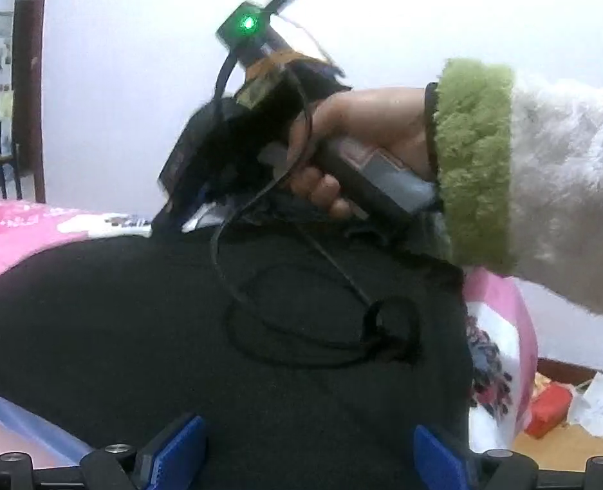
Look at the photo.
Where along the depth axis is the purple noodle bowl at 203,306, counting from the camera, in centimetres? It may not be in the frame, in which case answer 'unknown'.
unknown

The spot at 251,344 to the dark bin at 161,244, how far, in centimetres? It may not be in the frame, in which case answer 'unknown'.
unknown

What distance is there between the black garment at 179,344 and the spot at 44,346, in centimetres? It may not be in the frame, in which case answer 'unknown'.
Approximately 6.2cm.

